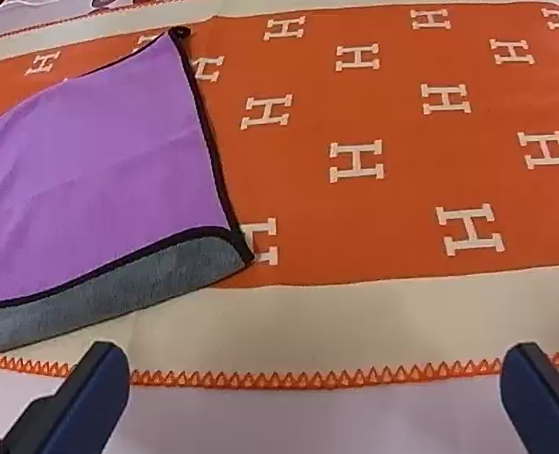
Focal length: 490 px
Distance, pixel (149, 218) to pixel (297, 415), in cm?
Approximately 21 cm.
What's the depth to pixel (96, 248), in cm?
Depth: 40 cm.
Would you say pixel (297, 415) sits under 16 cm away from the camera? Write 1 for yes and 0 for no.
0
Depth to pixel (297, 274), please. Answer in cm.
Roughly 37 cm from the viewpoint.
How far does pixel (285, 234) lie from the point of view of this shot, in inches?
About 15 in from the camera.
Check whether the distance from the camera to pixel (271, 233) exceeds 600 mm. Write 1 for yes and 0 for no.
0
